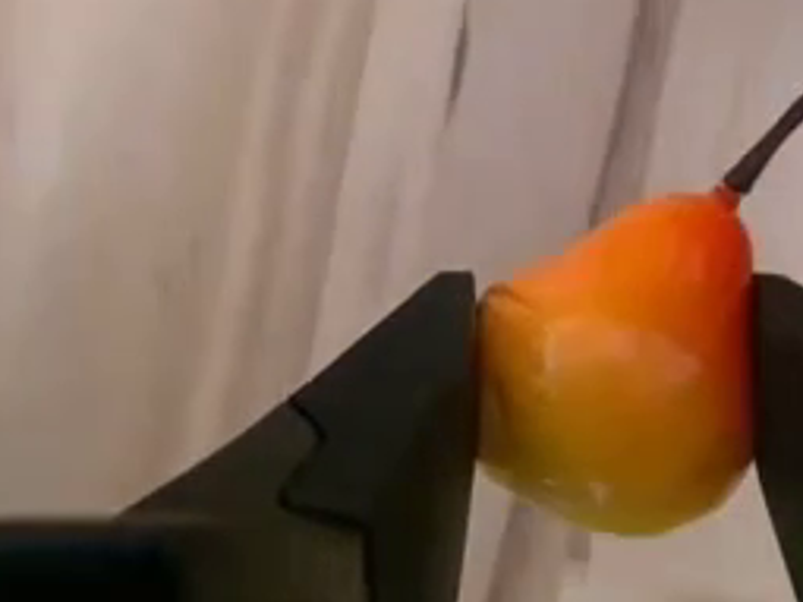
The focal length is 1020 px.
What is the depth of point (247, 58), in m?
0.238
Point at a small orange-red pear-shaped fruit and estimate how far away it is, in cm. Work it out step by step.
Position in the image: (621, 382)
Edge pixels: (516, 274), (751, 319)
Size in pixels = sqrt((751 - 516)^2 + (319 - 274)^2) = 239 px
Actual size ≈ 2.3 cm
Depth = focal length * actual size / size in pixels = 1020 * 2.3 / 239 = 9.8 cm
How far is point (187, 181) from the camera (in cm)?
23.8
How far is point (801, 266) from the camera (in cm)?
22.0
